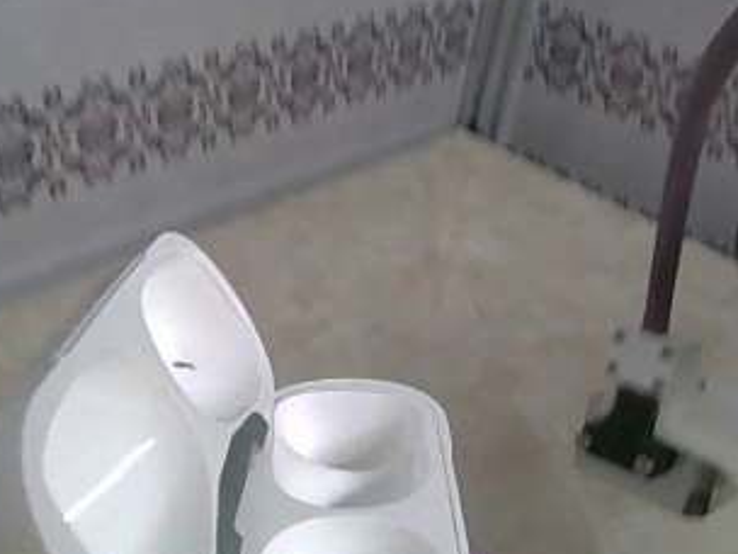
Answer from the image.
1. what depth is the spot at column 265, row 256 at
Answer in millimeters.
619
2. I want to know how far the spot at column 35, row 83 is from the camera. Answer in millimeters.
530
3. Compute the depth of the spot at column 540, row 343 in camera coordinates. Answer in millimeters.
583
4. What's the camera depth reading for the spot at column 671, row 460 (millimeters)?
264
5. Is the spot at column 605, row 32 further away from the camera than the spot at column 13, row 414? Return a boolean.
true
